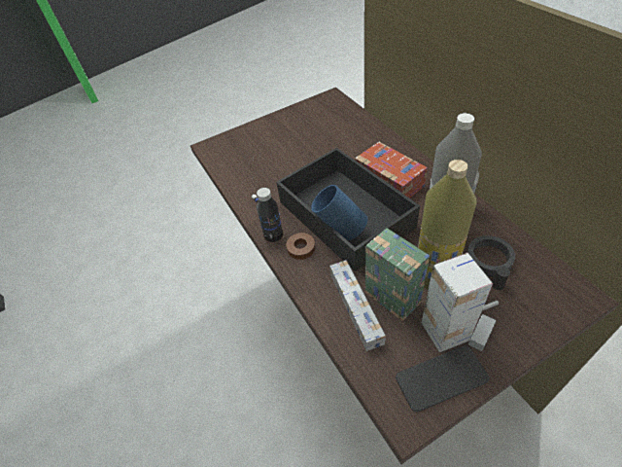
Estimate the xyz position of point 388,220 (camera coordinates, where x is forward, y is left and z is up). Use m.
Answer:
(1.058, -0.192, 0.033)

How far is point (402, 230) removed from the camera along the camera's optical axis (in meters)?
0.998

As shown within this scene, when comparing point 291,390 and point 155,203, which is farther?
point 155,203

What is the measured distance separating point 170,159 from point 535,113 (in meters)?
2.230

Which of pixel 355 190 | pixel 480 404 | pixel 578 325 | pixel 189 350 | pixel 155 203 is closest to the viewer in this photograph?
pixel 480 404

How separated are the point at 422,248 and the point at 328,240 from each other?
0.238 meters

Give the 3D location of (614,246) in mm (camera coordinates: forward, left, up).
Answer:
(958, -683, -29)

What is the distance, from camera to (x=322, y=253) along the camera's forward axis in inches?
39.83

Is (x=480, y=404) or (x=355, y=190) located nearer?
(x=480, y=404)

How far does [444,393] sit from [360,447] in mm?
878

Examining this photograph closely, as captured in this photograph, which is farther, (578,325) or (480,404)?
(578,325)

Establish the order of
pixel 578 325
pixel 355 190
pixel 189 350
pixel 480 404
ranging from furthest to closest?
pixel 189 350
pixel 355 190
pixel 578 325
pixel 480 404

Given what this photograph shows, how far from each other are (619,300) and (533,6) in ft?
2.280

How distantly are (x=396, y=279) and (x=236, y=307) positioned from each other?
1.263 metres

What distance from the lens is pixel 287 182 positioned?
1.097 meters

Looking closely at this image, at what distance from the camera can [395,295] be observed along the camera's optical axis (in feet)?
2.741

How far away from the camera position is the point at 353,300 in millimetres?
877

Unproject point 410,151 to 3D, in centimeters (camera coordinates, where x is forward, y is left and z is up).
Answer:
(122.9, -28.7, 23.7)

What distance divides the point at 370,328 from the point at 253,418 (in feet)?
3.230

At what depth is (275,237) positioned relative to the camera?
103.9 cm

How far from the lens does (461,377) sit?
782 mm

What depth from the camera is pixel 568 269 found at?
923mm

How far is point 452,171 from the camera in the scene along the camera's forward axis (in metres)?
0.708
